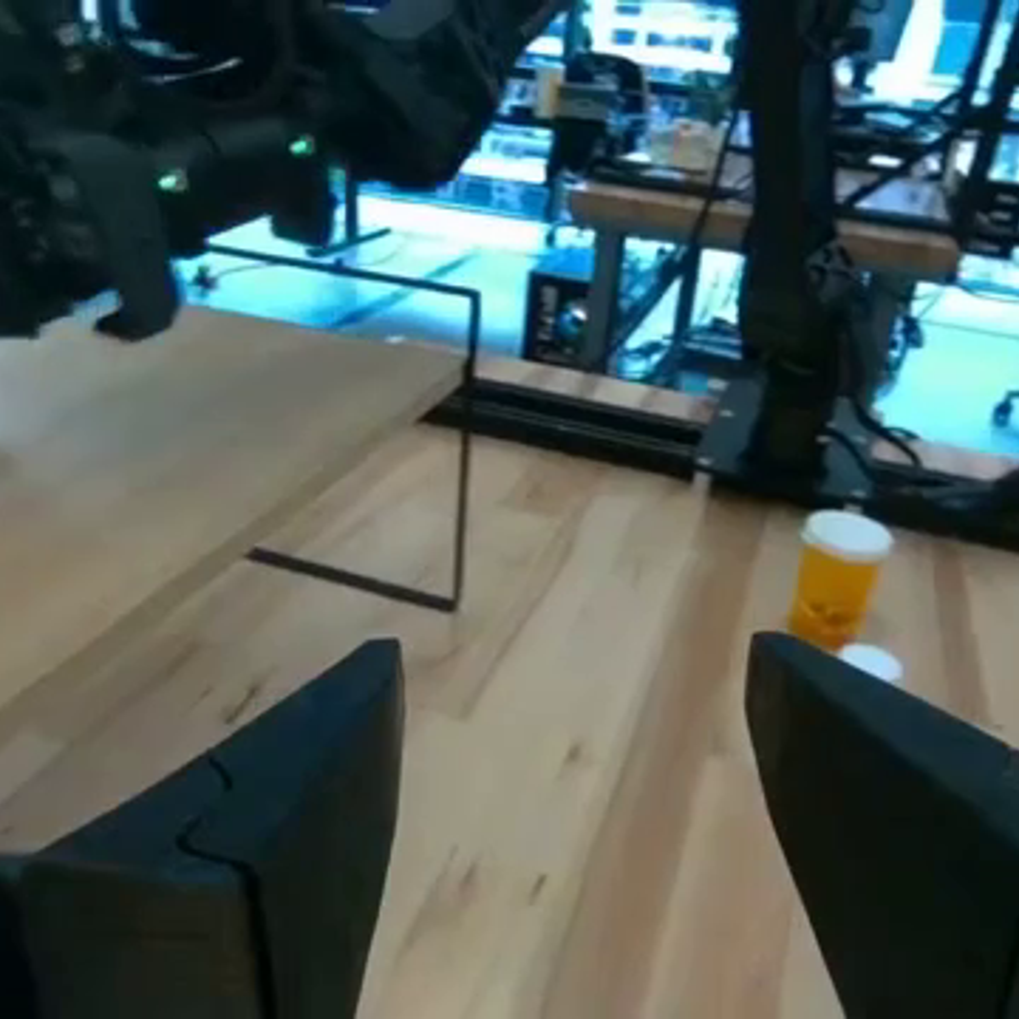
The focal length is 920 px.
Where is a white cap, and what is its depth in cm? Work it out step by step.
Pixel: (842, 533)
Endpoints: (807, 519), (886, 550)
Size in pixels = sqrt((886 - 807)^2 + (550 - 519)^2) = 85 px
Actual size ≈ 4.4 cm
Distance = focal length * actual size / size in pixels = 920 * 4.4 / 85 = 47.6 cm
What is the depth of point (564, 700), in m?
0.46
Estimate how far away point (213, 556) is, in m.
0.28
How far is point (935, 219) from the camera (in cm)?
192.8
